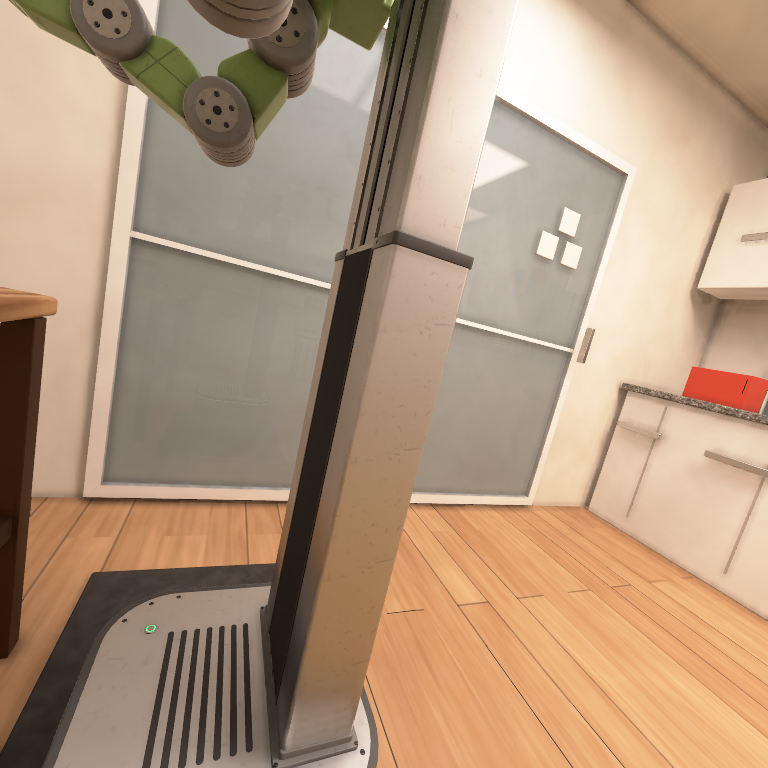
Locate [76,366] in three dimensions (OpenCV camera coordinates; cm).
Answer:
(-110.1, -6.3, 130.7)

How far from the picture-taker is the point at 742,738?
1036 millimetres

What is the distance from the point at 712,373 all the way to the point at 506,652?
2045mm

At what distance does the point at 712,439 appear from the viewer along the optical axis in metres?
1.932

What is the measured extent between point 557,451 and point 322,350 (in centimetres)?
213.0

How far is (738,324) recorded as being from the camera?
8.208ft

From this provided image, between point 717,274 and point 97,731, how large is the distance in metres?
3.295

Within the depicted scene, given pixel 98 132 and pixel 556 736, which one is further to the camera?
pixel 98 132

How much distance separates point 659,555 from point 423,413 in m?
2.378

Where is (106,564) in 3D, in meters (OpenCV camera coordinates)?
(-0.854, 0.555, 1.123)

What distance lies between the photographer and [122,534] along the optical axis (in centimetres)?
126.5

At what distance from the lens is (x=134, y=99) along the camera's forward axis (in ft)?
3.871

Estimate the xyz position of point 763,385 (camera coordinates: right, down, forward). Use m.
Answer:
(2.100, 0.008, 2.021)

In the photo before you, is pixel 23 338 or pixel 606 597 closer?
pixel 23 338

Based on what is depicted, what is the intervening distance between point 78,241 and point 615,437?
2925 mm

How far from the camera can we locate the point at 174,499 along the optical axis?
1.534 m

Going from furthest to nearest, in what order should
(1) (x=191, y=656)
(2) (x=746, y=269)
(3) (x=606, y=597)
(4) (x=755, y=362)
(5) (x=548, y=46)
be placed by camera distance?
(4) (x=755, y=362), (2) (x=746, y=269), (5) (x=548, y=46), (3) (x=606, y=597), (1) (x=191, y=656)

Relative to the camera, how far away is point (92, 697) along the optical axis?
0.558 meters

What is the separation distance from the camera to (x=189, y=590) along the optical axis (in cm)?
79.3

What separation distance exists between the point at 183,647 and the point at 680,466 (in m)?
2.451

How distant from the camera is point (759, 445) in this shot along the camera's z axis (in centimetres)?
176.4

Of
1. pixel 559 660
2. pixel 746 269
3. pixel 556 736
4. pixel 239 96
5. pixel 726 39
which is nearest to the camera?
pixel 239 96
